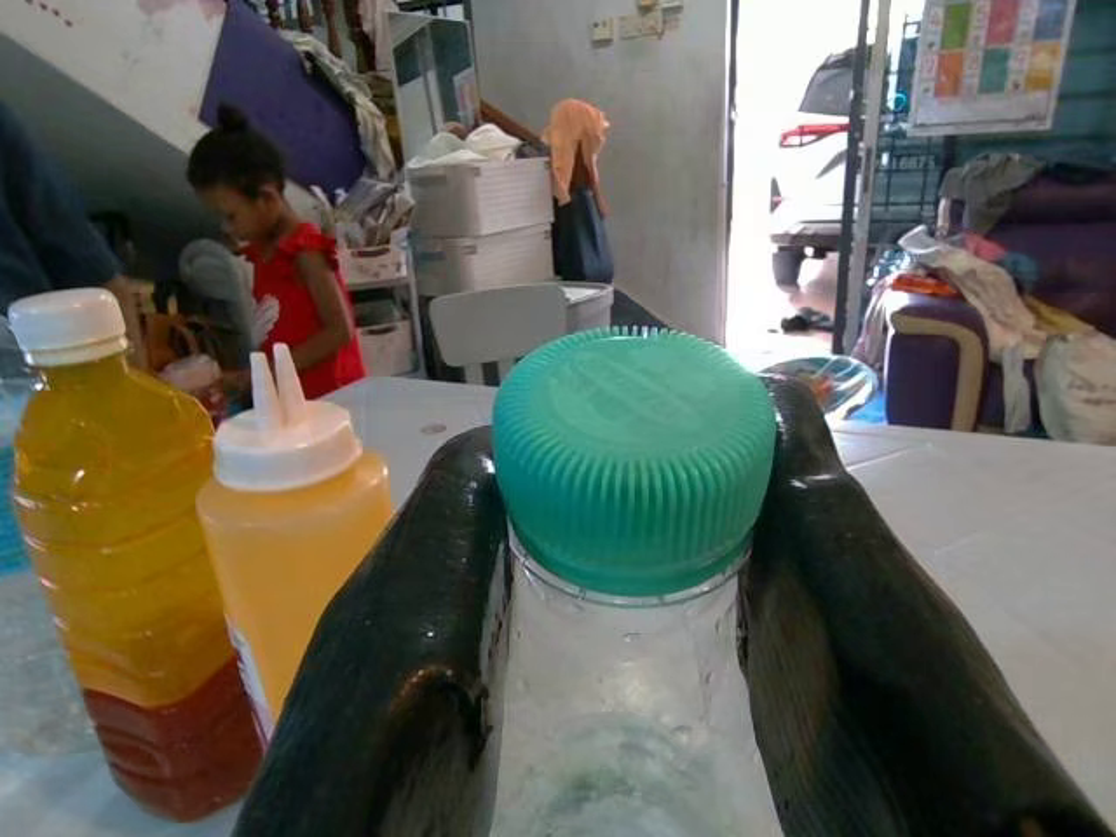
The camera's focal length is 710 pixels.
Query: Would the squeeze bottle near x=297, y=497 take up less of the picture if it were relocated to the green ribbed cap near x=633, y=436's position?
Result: No
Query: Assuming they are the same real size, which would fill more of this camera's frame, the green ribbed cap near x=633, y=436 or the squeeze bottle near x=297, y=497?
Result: The green ribbed cap
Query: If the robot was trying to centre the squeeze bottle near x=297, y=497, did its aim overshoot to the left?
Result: No
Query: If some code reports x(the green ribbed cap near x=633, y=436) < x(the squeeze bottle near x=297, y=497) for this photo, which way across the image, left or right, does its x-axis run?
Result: Left
